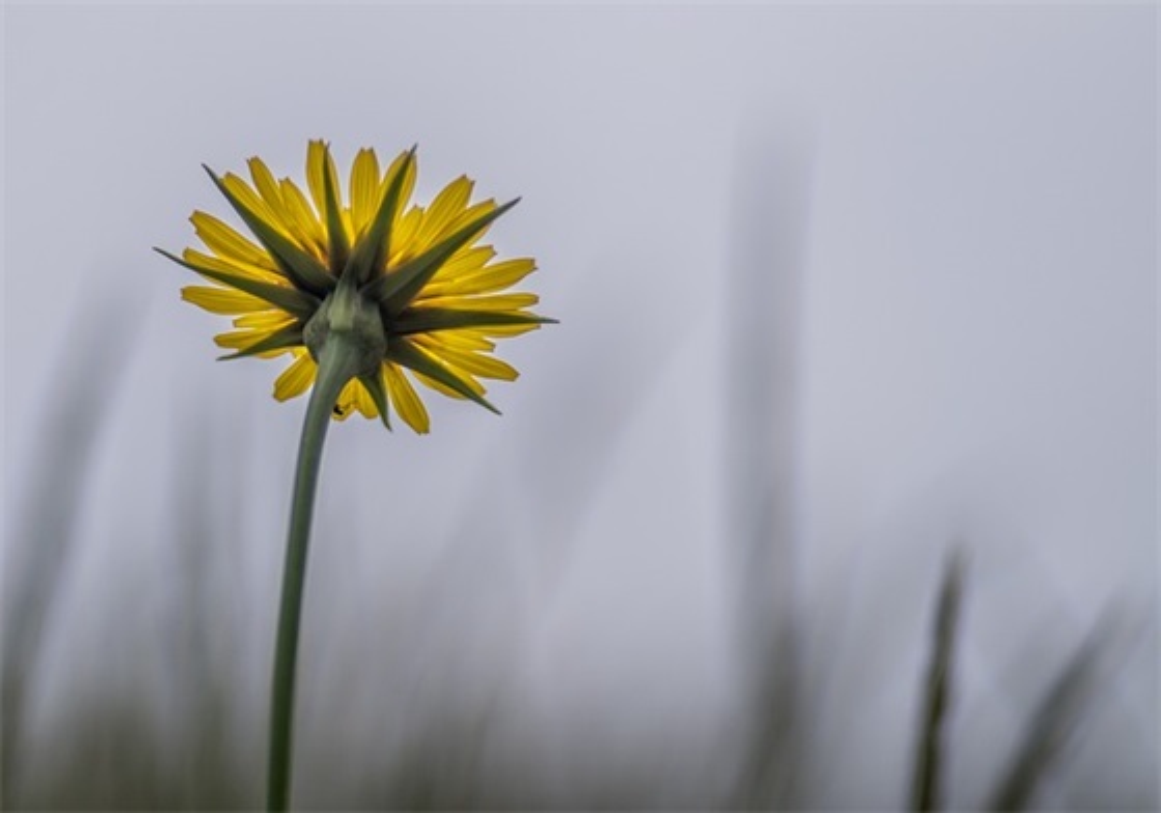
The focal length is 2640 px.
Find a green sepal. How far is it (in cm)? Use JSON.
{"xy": [258, 289], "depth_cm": 31.2}
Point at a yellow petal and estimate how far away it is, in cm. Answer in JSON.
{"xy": [482, 301], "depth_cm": 31.7}
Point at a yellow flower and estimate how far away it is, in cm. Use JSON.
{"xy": [374, 266], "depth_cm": 32.5}
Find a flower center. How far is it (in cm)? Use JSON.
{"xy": [349, 328], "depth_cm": 31.0}
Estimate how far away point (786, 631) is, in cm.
39.7
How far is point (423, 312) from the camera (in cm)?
32.6
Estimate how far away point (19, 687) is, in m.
0.382
